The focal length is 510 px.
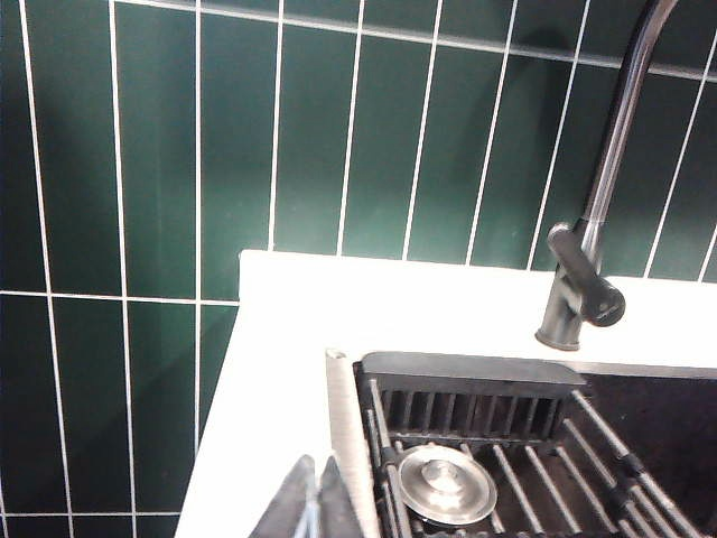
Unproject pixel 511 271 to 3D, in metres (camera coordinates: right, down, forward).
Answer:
(0.174, 0.002, 0.618)

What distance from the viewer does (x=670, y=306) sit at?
25.55 inches

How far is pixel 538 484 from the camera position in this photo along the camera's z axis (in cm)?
46.1

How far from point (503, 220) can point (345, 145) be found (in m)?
0.204

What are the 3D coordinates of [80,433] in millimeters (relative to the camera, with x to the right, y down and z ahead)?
(-345, 195, 611)

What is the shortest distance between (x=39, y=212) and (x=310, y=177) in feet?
0.915

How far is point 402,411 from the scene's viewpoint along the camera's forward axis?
0.473m

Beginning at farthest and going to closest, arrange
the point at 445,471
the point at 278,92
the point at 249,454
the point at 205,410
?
the point at 205,410, the point at 278,92, the point at 445,471, the point at 249,454

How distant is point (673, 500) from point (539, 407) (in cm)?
23.3

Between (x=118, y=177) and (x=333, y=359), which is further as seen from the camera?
(x=118, y=177)

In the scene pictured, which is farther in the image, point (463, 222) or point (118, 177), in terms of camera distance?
point (463, 222)

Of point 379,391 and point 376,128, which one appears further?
point 376,128

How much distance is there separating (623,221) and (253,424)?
19.23 inches

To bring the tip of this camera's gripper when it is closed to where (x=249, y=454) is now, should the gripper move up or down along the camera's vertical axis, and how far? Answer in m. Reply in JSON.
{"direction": "down", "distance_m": 0.086}

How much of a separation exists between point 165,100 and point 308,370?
30.1 cm

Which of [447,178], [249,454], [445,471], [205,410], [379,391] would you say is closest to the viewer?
[249,454]

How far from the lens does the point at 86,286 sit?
0.555 m

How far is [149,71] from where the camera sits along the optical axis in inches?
19.47

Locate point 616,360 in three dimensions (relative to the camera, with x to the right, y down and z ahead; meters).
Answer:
(0.268, 0.097, 0.550)

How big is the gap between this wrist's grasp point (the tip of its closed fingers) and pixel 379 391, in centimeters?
36.9

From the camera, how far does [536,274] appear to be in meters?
0.623

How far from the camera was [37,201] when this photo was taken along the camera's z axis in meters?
0.520

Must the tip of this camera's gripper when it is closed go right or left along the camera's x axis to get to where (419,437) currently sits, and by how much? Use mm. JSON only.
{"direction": "right", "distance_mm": 58}

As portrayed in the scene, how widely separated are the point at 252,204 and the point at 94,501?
1.426ft

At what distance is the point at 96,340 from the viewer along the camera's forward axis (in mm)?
577

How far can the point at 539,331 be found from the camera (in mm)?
573

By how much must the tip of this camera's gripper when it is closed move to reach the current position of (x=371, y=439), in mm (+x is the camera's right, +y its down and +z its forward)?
(12, 93, 297)
